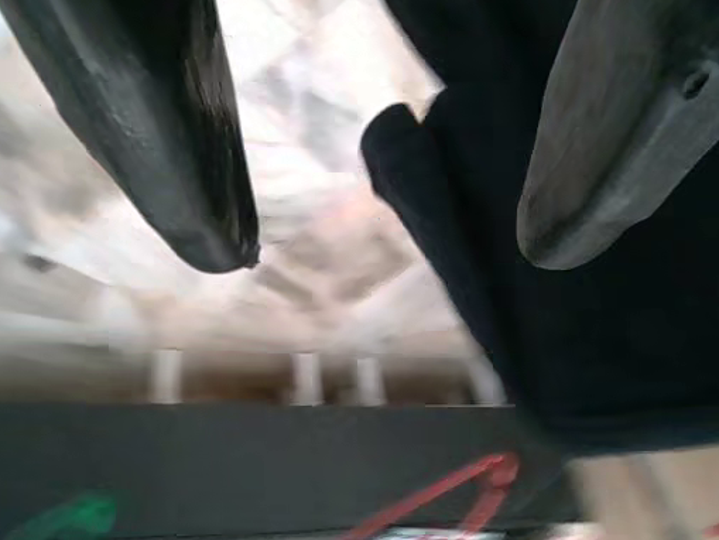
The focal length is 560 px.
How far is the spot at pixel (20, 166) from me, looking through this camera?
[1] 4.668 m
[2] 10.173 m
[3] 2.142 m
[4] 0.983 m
[4] 0.983 m
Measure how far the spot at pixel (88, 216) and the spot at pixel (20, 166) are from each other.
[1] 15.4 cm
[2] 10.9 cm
[1] 15.4 cm
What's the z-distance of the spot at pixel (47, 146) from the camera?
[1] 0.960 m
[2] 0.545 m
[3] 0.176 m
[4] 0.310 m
[1] 0.960 m
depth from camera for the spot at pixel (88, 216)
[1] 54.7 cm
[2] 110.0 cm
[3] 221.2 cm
[2] 110.0 cm
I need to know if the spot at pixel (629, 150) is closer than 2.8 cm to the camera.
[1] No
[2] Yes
[1] No
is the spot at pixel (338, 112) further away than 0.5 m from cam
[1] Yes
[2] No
[1] Yes
